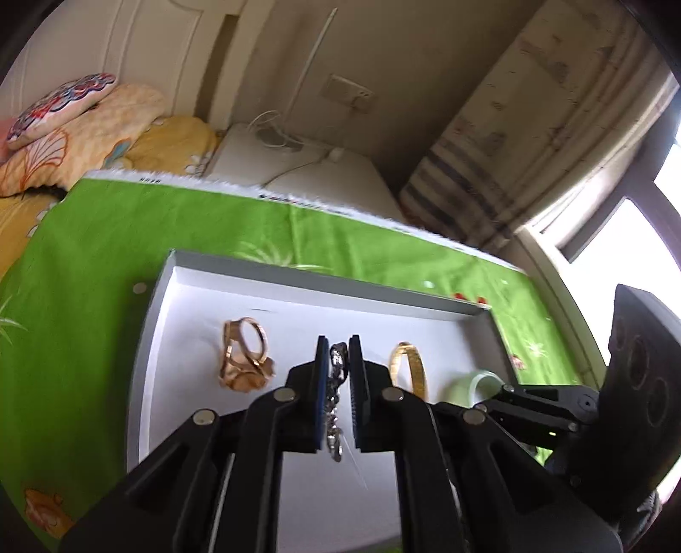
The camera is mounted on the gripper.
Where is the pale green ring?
The pale green ring is in the tray, to the right of the gold ring-shaped item.

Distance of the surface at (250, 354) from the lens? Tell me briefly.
Estimated at 13.3 cm.

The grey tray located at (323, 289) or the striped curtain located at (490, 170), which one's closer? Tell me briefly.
The grey tray, by the look of it.

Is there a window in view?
Yes, on the right.

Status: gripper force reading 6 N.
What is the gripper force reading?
The gripper force reading is 6 N.

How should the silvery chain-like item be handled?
Grip it gently and avoid snagging it.

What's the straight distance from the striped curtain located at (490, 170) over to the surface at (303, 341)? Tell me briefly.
Just about 73.2 cm.

